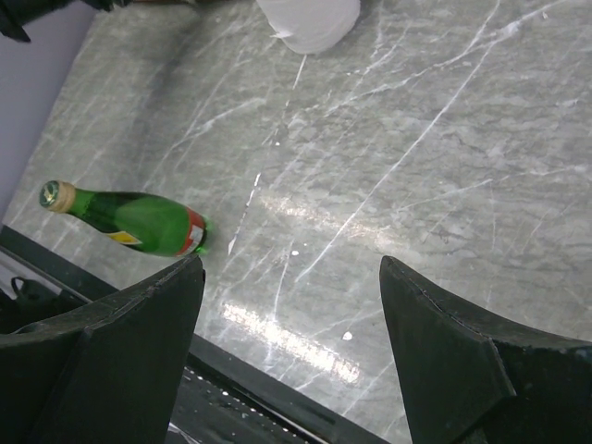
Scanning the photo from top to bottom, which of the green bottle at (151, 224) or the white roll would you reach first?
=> The white roll
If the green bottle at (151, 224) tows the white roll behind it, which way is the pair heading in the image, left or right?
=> Left
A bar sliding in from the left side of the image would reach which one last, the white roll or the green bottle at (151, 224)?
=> The white roll
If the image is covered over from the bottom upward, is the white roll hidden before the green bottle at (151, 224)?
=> No
